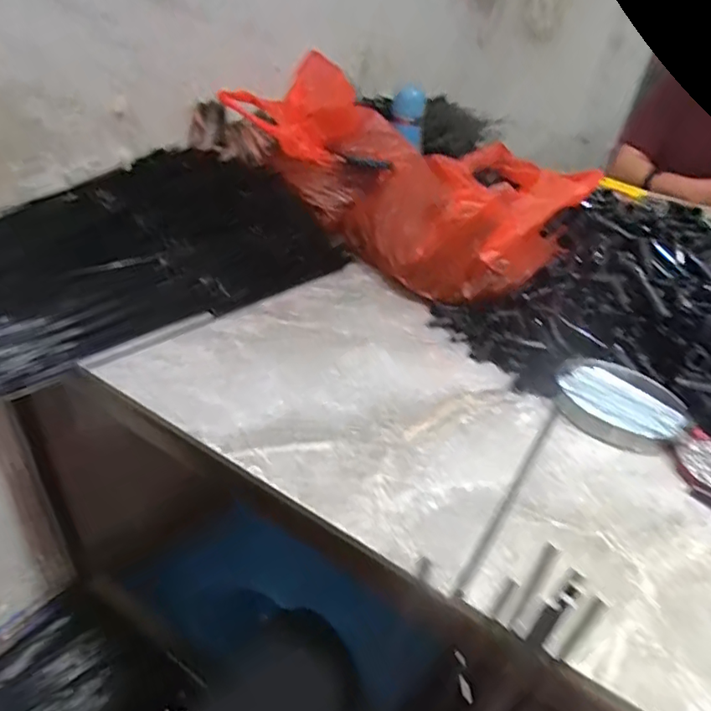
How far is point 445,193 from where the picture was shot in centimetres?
75.8

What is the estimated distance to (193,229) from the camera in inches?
26.97

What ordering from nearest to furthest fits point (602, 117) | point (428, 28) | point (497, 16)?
point (428, 28)
point (497, 16)
point (602, 117)

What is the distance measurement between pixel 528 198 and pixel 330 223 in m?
0.329

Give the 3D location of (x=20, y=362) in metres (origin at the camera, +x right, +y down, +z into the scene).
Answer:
(-0.338, 0.007, 0.547)

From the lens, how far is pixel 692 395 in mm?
578

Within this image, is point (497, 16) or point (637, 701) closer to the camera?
point (637, 701)

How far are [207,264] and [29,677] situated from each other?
0.739m

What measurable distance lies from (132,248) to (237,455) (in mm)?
314

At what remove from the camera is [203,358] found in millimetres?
587

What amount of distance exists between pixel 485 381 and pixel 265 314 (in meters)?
0.277

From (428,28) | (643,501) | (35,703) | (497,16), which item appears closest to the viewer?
(643,501)

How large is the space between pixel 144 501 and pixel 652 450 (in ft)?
2.713

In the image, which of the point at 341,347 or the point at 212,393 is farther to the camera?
the point at 341,347

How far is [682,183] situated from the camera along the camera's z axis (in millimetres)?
1262

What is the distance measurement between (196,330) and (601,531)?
46.5cm

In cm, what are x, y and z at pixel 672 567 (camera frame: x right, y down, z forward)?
(25.7, 17.1, 44.0)

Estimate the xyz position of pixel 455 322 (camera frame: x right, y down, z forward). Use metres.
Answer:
(0.126, -0.041, 0.688)

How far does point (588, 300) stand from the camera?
2.199 ft

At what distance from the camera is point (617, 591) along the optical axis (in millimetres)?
418

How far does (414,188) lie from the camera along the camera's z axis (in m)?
0.814

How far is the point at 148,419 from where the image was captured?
0.552m

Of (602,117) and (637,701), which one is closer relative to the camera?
(637,701)
